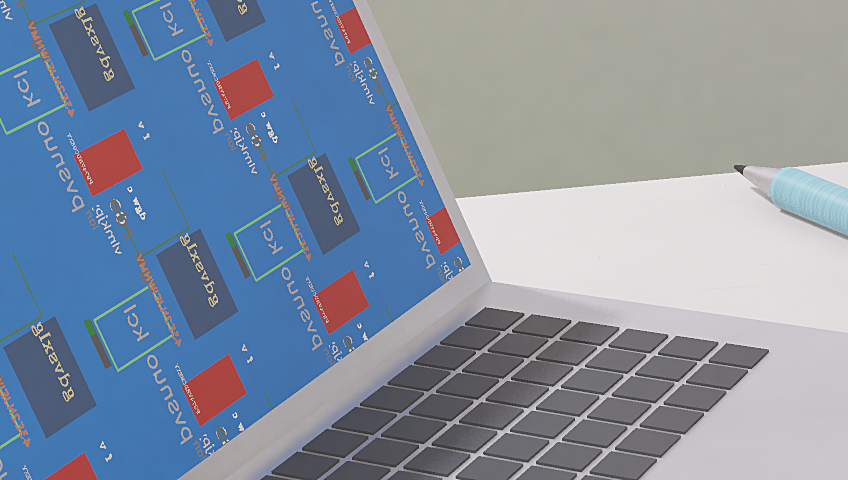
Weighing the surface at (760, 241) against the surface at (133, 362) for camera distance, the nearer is the surface at (133, 362).
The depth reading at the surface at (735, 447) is 86.8 centimeters.
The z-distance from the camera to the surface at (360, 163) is 97.3 centimeters.
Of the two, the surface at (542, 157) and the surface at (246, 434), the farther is the surface at (542, 157).
